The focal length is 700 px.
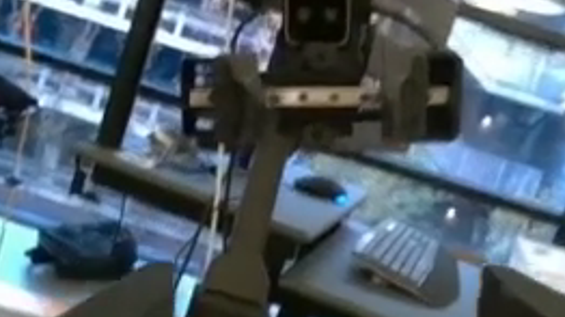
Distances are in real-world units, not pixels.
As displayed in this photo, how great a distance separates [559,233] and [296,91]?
352.1 centimetres

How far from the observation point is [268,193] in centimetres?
79.9

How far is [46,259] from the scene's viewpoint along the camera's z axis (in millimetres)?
3181

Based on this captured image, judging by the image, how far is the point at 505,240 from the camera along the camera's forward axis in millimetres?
3681

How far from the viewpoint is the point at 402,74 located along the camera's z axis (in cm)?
46.9

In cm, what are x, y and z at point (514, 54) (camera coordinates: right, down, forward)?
(117.4, -52.5, 357.8)

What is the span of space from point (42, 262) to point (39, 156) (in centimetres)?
62.3

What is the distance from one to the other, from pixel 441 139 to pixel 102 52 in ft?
10.645

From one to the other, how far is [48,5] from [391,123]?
132.73 inches

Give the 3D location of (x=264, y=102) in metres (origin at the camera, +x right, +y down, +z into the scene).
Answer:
(-0.013, -0.038, 0.473)

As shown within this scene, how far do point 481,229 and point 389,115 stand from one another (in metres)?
3.378

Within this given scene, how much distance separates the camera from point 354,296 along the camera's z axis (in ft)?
3.782

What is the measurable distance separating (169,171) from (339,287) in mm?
368

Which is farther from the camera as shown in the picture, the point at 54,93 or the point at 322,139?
the point at 54,93

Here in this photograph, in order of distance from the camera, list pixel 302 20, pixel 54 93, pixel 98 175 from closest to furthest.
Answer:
pixel 302 20 < pixel 98 175 < pixel 54 93

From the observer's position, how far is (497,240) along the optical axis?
368.4 cm

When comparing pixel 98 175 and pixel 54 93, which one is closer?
pixel 98 175

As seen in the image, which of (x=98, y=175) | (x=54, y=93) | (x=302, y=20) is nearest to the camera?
(x=302, y=20)

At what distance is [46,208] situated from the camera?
3.446 m

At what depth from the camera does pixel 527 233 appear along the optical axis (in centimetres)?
367.2

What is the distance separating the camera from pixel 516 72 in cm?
358.9

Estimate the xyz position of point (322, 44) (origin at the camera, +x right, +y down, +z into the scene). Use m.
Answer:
(0.027, -0.078, 0.483)

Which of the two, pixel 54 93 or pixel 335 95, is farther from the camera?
pixel 54 93
